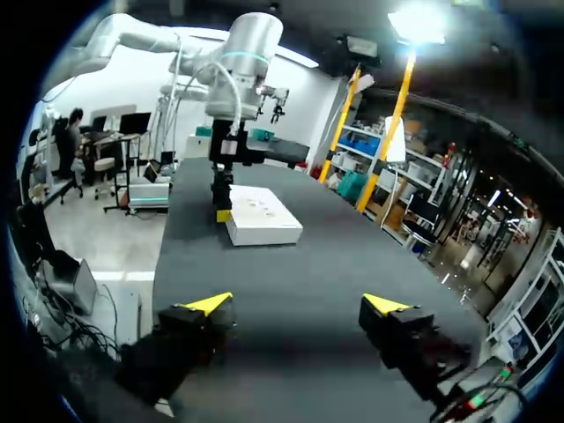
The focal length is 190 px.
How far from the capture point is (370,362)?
189 mm

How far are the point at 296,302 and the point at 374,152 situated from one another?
3265 millimetres

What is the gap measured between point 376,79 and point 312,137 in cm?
190.3

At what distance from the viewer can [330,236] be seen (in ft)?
1.571

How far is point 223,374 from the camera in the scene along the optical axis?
0.136 m

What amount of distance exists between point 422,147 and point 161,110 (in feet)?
10.405

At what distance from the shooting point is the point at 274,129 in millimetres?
3134

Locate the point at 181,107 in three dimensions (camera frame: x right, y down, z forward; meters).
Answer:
(-1.788, -1.872, 2.043)

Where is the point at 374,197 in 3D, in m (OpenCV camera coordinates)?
(1.439, -0.506, 3.073)

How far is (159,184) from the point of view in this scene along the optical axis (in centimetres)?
133.6

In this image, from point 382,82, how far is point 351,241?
3677 millimetres

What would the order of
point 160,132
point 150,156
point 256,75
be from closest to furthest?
point 256,75 → point 160,132 → point 150,156

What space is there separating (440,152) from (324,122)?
2356mm

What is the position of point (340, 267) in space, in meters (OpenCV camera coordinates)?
(0.096, 0.086, 0.371)

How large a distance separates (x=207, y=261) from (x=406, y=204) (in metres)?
2.888

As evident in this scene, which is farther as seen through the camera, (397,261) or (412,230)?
(412,230)

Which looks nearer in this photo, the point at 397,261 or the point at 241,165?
the point at 397,261

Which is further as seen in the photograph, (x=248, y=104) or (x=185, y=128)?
(x=185, y=128)

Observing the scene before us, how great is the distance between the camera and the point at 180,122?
2.199m

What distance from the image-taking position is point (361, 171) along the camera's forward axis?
120.09 inches

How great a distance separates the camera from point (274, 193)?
0.631 m

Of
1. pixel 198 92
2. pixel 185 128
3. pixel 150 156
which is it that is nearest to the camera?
pixel 198 92

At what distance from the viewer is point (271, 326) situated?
21.1cm
